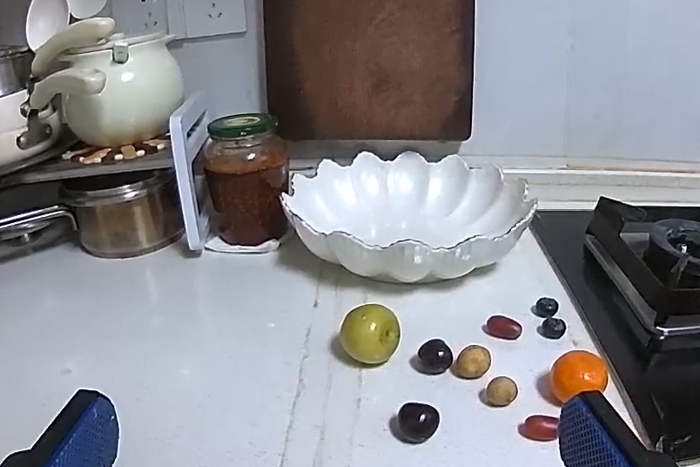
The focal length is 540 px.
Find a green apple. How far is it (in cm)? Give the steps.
Location: (369, 334)
Edge pixels: (340, 324), (399, 345)
Span in pixels = sqrt((399 - 340)**2 + (345 - 324)**2) = 63 px
Real span ~ 4.9 cm
Distance = focal length * real span / span in pixels = 540 * 4.9 / 63 = 42.0 cm
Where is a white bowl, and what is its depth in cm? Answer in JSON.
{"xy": [405, 206], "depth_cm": 68.7}
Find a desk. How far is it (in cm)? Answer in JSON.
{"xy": [169, 346], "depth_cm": 45.9}
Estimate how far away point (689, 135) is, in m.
0.677
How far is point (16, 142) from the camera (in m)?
0.555
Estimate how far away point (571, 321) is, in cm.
46.1
